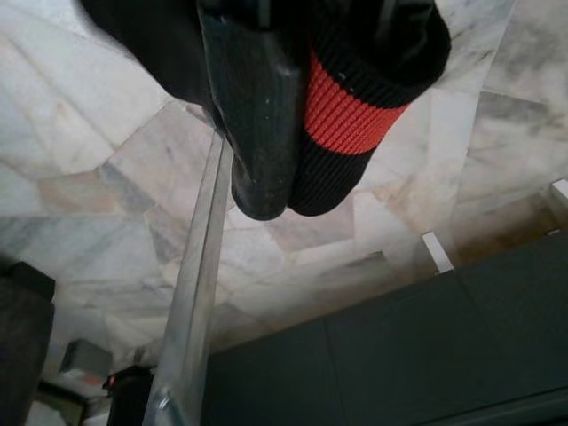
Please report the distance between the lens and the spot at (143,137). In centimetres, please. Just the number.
78.9
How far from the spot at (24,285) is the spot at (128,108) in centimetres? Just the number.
59.4
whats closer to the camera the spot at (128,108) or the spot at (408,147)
spot at (128,108)
